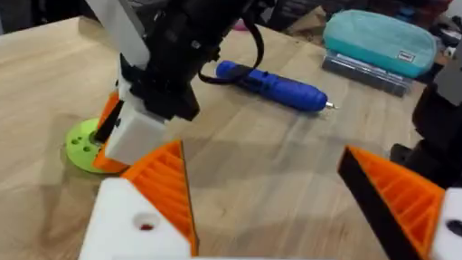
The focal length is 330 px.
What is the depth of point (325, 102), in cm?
57.4
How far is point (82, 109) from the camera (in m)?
0.479
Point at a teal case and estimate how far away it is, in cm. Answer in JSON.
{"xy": [373, 38], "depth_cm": 74.3}
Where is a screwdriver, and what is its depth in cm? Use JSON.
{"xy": [293, 93], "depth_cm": 57.3}
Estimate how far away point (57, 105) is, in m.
0.474
